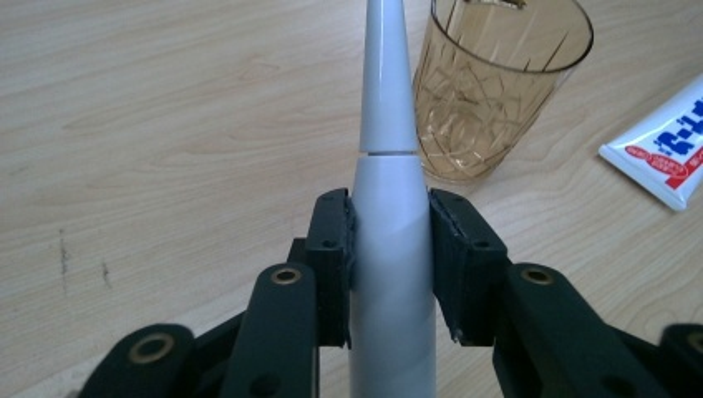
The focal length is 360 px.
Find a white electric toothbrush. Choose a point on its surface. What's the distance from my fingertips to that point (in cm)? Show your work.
Where the fingertips would meet: at (383, 205), depth ≈ 11.2 cm
White electric toothbrush: at (392, 355), depth ≈ 9.2 cm
Ahead = object depth - fingertip depth = 9.2 - 11.2 = -2.0 cm
Right of the fingertips ≈ 0.0 cm
Down from the fingertips ≈ 3.8 cm
Straight-line distance = √(ahead² + right² + down²) = √((-2.0)² + 0.0² + 3.8²) = 4.3 cm
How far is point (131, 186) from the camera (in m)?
0.23
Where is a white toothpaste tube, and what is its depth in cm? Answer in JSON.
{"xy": [655, 153], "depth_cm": 24.0}
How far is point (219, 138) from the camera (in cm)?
25.0
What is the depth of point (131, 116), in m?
0.26
